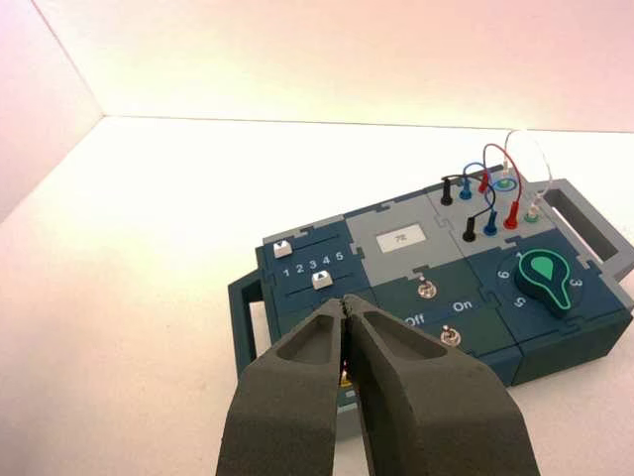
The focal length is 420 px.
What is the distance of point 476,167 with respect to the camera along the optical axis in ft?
2.046

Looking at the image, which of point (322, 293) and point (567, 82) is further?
point (567, 82)

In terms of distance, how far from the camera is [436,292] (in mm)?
404

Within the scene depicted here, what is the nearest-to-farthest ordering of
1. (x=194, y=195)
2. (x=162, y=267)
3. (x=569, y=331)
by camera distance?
(x=569, y=331)
(x=162, y=267)
(x=194, y=195)

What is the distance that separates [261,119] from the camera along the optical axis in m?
0.834

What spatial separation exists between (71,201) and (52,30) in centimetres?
35.1

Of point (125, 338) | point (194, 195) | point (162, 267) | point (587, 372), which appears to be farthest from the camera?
point (194, 195)

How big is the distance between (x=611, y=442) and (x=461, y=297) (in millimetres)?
181

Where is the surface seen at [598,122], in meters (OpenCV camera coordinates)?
(0.432, -0.177, 0.637)

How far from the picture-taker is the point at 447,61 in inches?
25.09

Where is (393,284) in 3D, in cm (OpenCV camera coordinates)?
(7.6, 4.6, 42.0)

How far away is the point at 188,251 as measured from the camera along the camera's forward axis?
24.98 inches

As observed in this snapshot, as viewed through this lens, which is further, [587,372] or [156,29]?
[156,29]

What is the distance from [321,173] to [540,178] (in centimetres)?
32.3

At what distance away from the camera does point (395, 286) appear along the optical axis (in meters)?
0.418

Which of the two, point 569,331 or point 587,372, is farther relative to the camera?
point 587,372

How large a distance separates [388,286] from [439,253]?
64 millimetres

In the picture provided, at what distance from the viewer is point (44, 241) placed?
2.377ft

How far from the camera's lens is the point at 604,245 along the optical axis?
40.5 cm

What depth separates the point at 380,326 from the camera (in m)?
0.110

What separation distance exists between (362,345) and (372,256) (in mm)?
340

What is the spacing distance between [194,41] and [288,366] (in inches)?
30.91

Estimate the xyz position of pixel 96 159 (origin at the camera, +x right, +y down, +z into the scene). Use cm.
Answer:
(-45.0, -16.2, 85.9)
